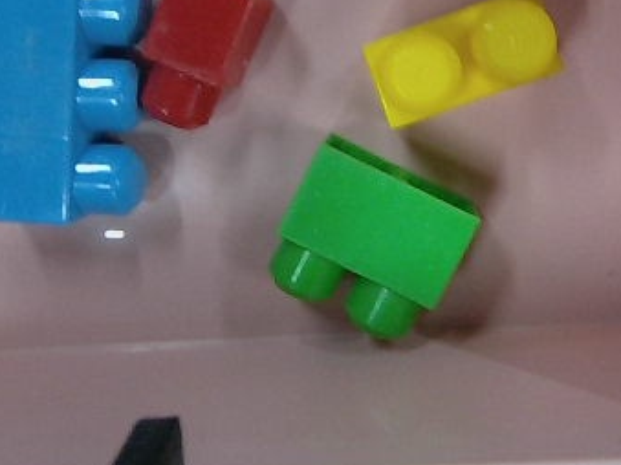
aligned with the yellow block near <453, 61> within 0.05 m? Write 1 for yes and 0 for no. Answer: 0
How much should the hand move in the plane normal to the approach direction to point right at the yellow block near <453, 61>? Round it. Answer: 0.01 m to the right / 0.07 m up
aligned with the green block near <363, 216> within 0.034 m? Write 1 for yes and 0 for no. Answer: 1
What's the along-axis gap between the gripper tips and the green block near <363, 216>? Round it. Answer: 0.14 m
